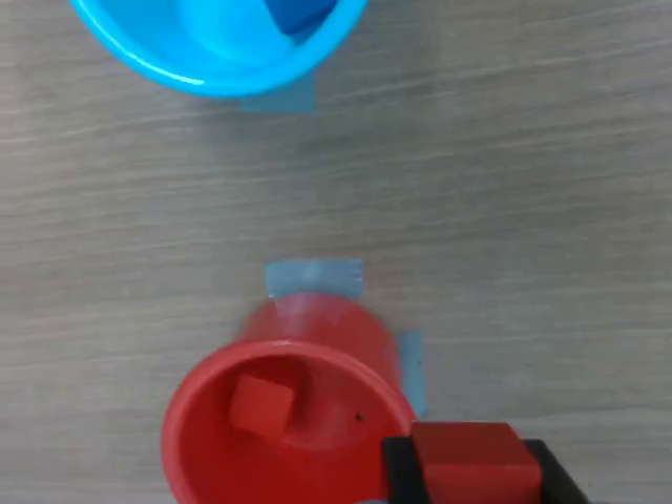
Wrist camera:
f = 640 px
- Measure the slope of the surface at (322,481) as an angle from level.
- About 89 deg
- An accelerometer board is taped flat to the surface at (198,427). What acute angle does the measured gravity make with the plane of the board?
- About 4 deg
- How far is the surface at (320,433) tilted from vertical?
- About 86 deg
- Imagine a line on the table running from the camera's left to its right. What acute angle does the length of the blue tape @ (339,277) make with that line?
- About 2 deg
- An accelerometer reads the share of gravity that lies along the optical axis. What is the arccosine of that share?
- About 17 deg
